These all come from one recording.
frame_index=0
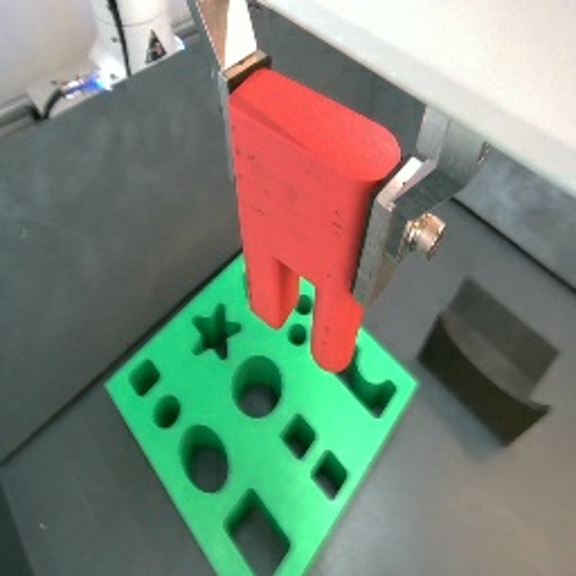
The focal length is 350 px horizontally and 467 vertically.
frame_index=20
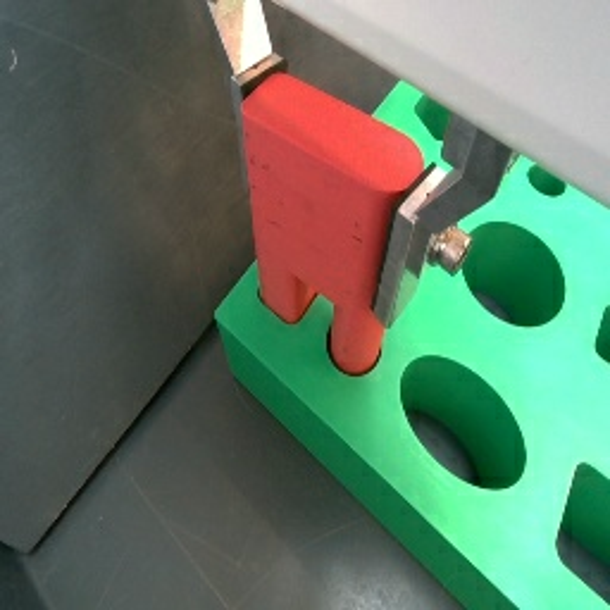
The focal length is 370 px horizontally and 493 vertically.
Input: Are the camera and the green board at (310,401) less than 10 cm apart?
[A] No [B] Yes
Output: [A] No
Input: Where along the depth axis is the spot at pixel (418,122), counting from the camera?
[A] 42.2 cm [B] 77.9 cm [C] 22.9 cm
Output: [C] 22.9 cm
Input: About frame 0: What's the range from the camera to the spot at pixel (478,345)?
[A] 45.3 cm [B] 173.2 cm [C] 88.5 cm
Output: [A] 45.3 cm
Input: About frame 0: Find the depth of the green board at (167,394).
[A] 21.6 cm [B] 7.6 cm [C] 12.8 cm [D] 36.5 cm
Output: [D] 36.5 cm
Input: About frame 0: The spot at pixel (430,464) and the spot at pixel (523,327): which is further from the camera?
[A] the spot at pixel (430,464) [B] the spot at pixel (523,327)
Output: [B] the spot at pixel (523,327)
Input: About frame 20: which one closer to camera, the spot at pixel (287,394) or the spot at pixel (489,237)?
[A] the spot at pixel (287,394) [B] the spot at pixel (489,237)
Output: [A] the spot at pixel (287,394)
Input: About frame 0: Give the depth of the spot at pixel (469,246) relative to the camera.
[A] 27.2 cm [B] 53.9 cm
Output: [B] 53.9 cm
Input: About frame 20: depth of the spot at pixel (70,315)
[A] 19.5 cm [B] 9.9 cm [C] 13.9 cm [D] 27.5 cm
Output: [A] 19.5 cm
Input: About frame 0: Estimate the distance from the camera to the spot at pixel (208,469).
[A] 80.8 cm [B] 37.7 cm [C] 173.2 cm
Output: [B] 37.7 cm
